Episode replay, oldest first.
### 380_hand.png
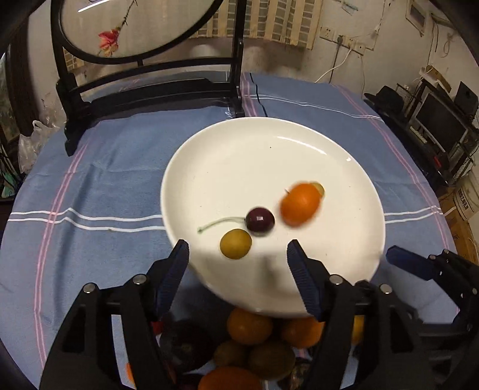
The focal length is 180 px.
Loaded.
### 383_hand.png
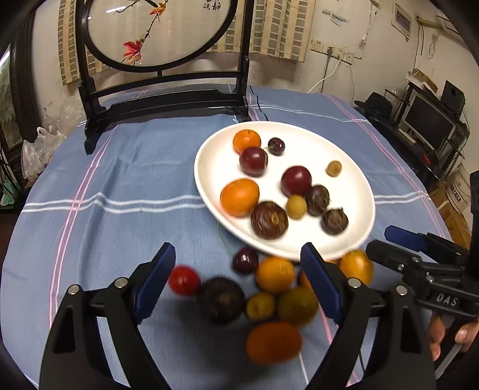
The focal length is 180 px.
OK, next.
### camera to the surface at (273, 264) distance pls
Somewhere near 14.9cm.

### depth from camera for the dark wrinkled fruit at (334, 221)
Its depth is about 18.9cm.

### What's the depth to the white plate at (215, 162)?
I'd estimate 25.2cm.

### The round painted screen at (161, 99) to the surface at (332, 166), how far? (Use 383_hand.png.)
34.9cm or so.

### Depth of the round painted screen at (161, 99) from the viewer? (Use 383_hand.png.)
The round painted screen at (161, 99) sits about 32.1cm away.

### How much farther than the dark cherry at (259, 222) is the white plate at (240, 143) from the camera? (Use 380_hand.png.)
It's 8.2cm farther away.

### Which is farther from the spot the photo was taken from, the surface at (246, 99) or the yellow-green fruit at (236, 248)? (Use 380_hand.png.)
Looks like the surface at (246, 99).

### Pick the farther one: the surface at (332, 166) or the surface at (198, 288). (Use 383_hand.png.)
Looks like the surface at (332, 166).

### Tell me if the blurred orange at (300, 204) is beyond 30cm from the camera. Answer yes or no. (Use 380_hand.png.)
No.

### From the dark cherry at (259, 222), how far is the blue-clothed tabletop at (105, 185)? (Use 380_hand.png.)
Roughly 20.4cm in a straight line.

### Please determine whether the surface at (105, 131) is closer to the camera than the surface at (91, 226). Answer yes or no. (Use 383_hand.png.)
No.

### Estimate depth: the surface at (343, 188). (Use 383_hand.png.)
Its depth is about 25.5cm.

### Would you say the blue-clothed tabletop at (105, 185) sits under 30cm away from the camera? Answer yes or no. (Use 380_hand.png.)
Yes.

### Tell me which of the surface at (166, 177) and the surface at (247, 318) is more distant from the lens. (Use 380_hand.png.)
The surface at (166, 177).

